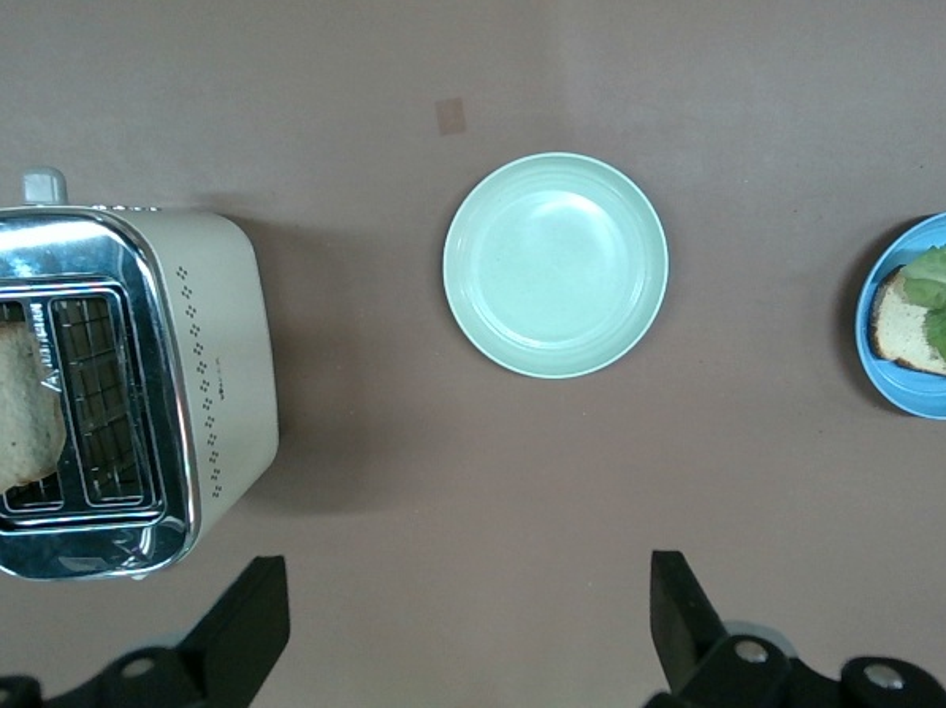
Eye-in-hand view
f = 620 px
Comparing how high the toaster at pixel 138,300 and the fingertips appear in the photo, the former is higher.
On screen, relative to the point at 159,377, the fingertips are lower.
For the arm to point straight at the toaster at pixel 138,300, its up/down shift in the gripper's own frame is 6 cm up.
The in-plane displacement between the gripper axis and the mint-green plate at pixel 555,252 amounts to 5 cm to the right and 10 cm up.
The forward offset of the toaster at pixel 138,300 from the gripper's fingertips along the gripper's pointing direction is 22 cm.
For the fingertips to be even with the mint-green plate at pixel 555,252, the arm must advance 40 cm.
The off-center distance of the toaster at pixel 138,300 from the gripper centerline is 22 cm to the left.
